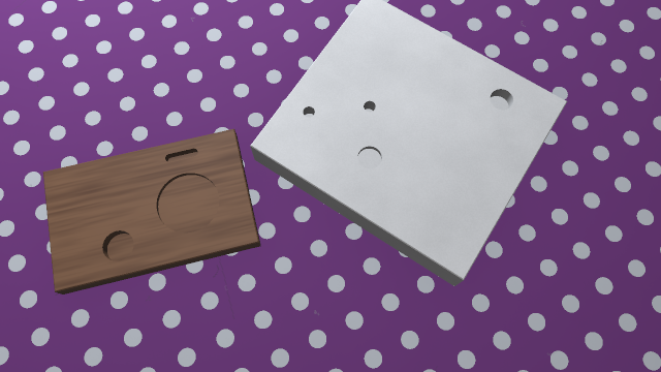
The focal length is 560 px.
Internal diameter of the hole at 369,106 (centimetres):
0.6 cm
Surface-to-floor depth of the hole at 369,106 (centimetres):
1.0 cm
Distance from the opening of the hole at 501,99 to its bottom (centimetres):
0.8 cm
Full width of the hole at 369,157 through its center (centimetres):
1.3 cm
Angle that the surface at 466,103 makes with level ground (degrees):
0°
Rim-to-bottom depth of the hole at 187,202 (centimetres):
0.3 cm
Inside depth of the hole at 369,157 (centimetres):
0.3 cm
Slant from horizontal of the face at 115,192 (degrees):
0°
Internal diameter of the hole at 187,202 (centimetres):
3.3 cm
